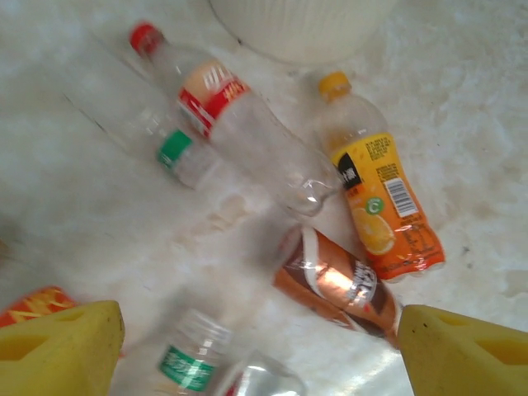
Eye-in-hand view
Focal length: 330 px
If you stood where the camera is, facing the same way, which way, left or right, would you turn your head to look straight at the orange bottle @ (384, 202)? right
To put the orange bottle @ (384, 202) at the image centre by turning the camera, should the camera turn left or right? right
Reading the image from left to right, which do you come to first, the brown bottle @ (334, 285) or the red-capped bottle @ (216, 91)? the red-capped bottle
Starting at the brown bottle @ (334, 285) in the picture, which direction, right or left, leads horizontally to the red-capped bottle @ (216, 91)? left
